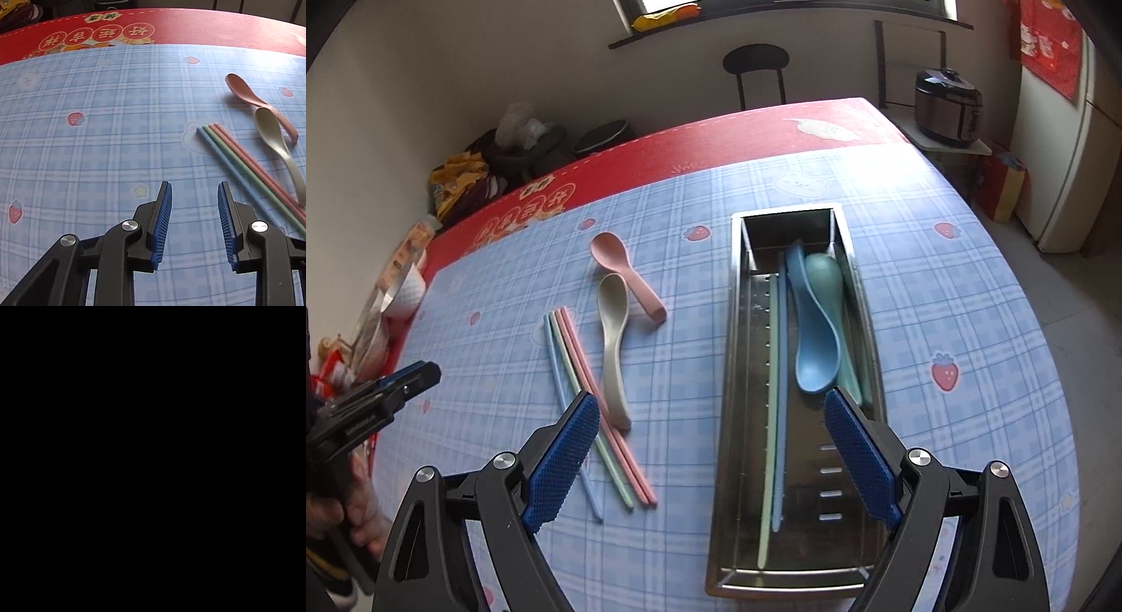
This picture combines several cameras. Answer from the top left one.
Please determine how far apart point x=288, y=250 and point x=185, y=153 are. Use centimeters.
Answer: 20.0 centimeters
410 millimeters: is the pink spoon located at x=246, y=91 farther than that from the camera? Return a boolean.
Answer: false
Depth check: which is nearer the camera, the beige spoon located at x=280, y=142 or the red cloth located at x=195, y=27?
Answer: the beige spoon
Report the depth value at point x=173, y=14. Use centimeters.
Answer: 45.5 centimeters
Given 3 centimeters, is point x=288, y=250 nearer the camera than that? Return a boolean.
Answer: false
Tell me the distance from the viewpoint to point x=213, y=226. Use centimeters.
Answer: 21.0 centimeters
